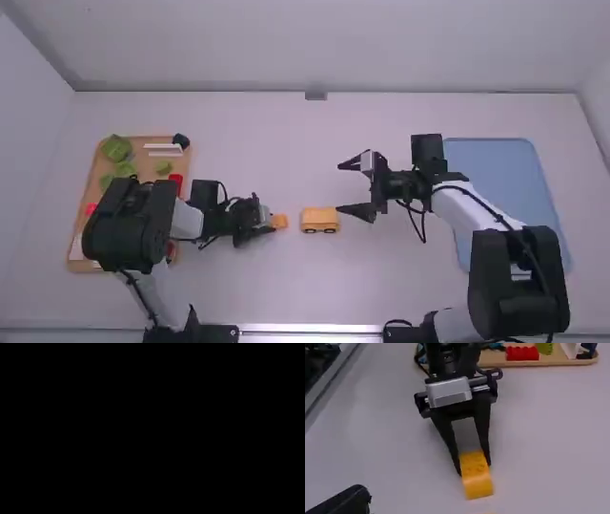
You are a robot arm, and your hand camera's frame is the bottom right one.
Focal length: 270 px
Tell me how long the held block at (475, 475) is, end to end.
5.5 cm
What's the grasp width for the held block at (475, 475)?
3.3 cm
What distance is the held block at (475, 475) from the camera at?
30.2 cm
